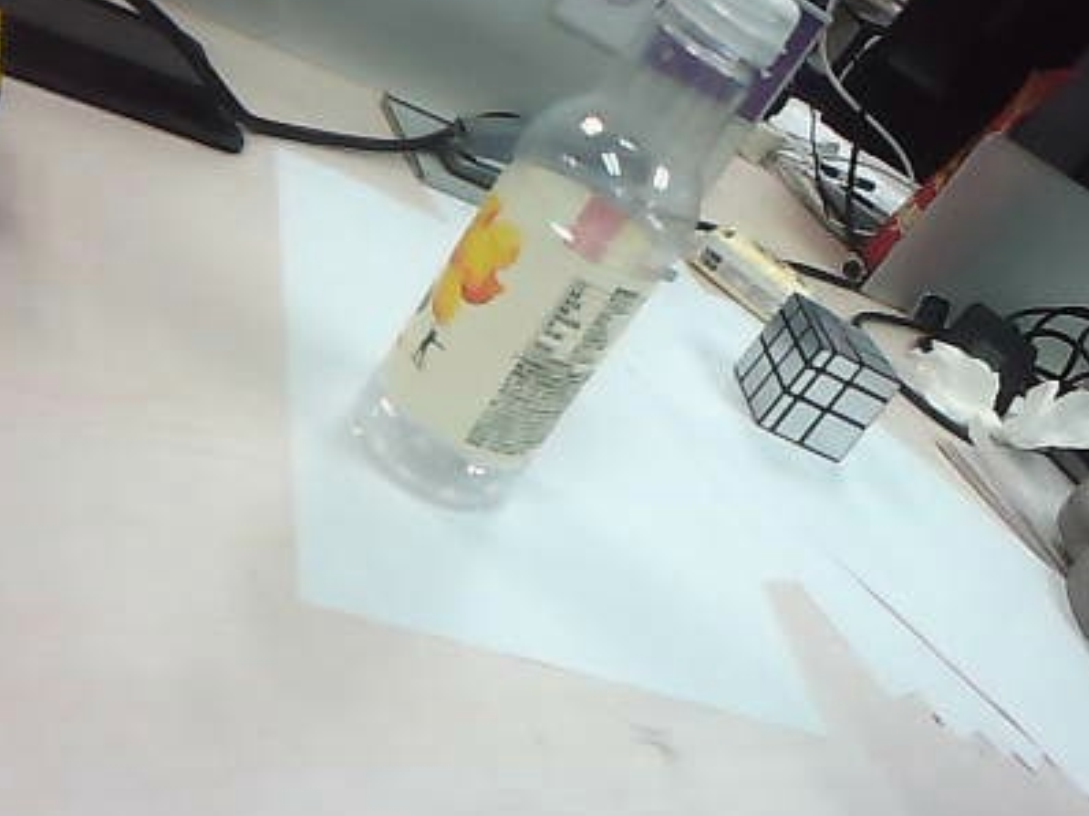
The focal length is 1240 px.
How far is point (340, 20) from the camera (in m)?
0.693
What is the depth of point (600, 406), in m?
0.569
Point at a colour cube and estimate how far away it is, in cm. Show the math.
Pixel: (814, 379)
Endpoints: (760, 337), (866, 423)
Size in the image = sqrt((866 - 760)^2 + (423 - 337)^2) = 136 px
Actual size: about 7.5 cm
Distance from the camera = focal length * actual size / size in the image = 1240 * 7.5 / 136 = 68.4 cm
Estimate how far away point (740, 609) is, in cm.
49.8
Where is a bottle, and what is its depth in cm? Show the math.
Pixel: (584, 223)
Endpoints: (503, 177), (663, 277)
Size in the image = sqrt((663 - 503)^2 + (277 - 177)^2) = 189 px
Actual size: about 6.1 cm
Distance from the camera = focal length * actual size / size in the image = 1240 * 6.1 / 189 = 40.0 cm
